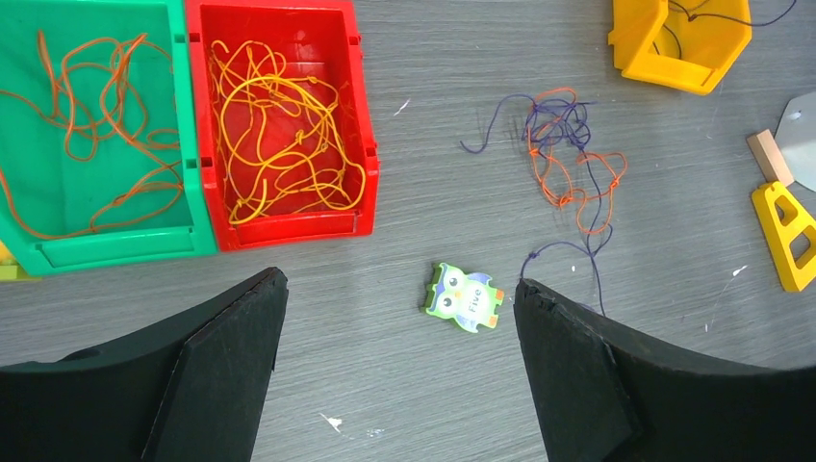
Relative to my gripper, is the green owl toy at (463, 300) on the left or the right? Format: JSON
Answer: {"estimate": "right"}
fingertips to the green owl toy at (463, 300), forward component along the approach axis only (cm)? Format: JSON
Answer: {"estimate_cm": 11.2}
